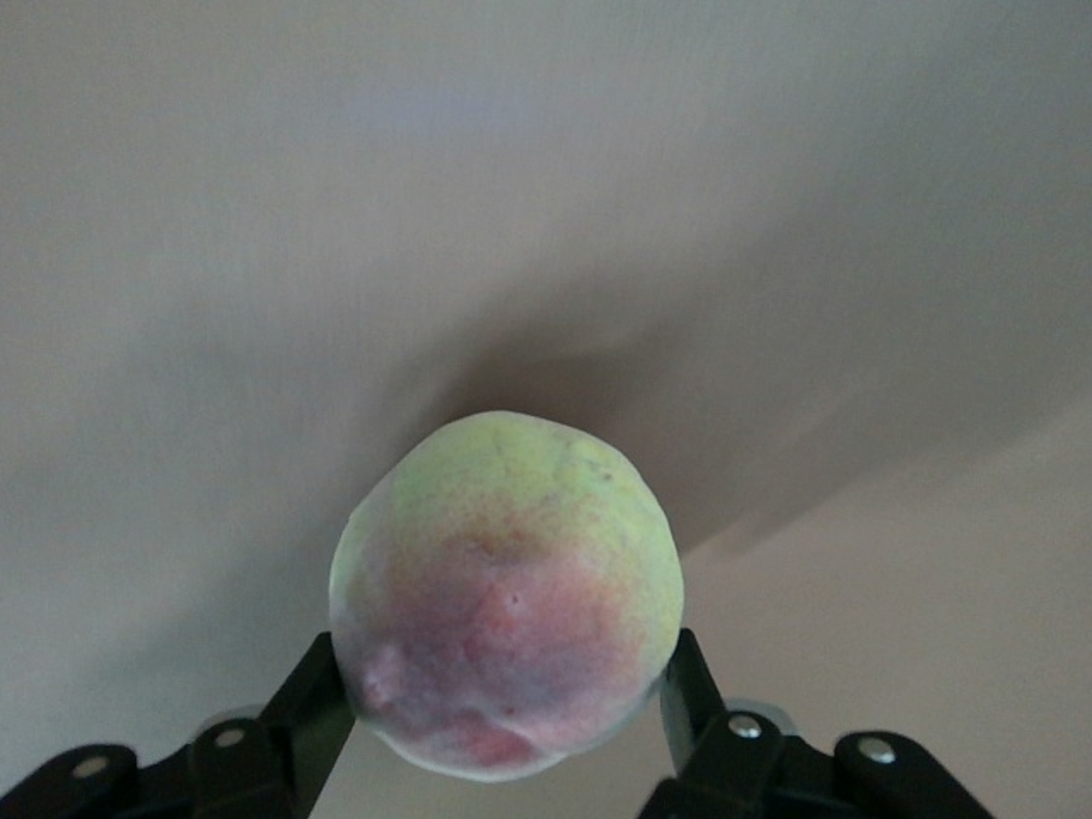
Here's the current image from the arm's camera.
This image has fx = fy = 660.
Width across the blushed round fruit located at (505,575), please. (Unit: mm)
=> 71mm
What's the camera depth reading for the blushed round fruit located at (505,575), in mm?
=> 120mm
